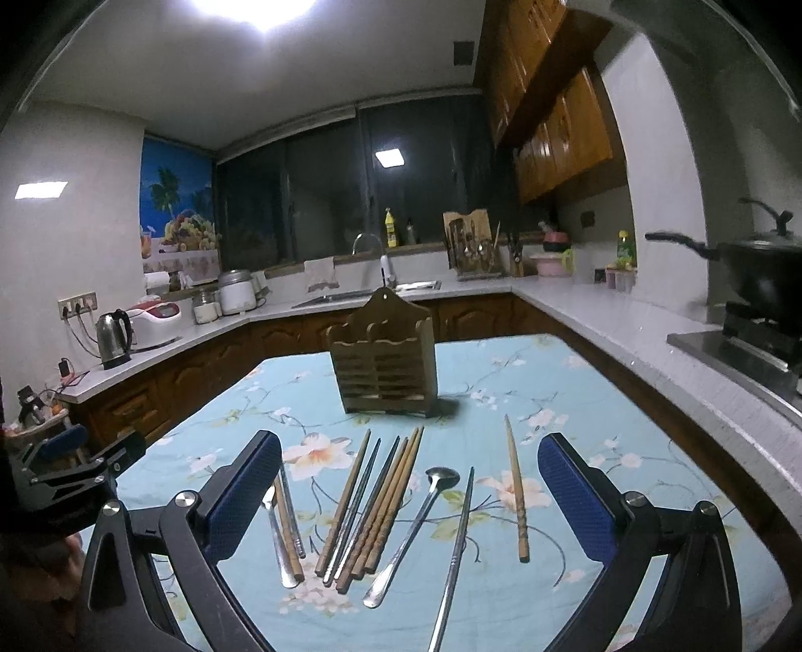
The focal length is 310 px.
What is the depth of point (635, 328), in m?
0.519
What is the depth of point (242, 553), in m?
0.206
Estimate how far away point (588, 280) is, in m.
1.188
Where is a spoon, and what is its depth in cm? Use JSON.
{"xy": [441, 476], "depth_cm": 30.7}
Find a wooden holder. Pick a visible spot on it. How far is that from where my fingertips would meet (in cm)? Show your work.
Where the fingertips would meet: pixel (409, 429), depth ≈ 12.9 cm
Wooden holder: pixel (382, 354), depth ≈ 43.2 cm
Ahead = object depth − fingertip depth = 43.2 − 12.9 = 30.3 cm
Right of the fingertips ≈ -3.6 cm
Down from the fingertips ≈ -2.2 cm
Straight-line distance = √(ahead² + right² + down²) = √(30.3² + (-3.6)² + (-2.2)²) = 30.6 cm
